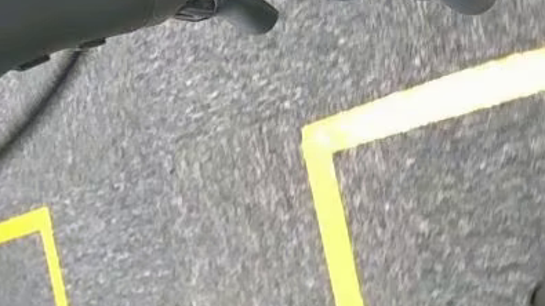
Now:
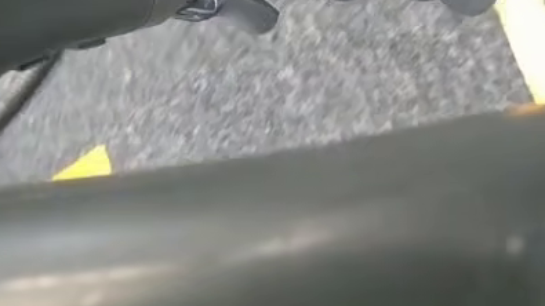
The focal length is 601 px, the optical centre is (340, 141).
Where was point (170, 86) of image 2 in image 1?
[181, 147]
